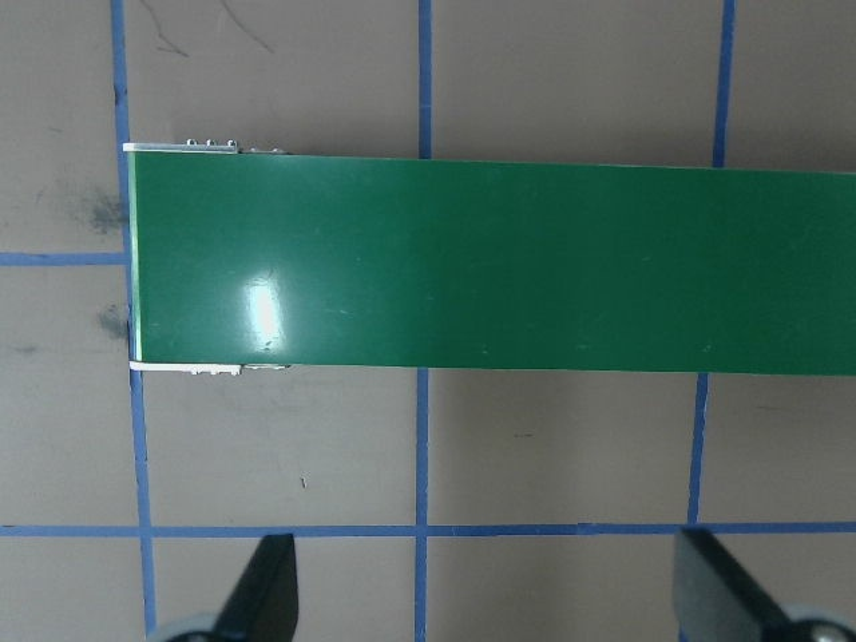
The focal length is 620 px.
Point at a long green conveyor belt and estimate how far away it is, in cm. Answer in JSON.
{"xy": [274, 260], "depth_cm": 44.1}
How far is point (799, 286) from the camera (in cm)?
45.5
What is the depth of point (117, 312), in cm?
51.2
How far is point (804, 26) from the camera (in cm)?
49.7
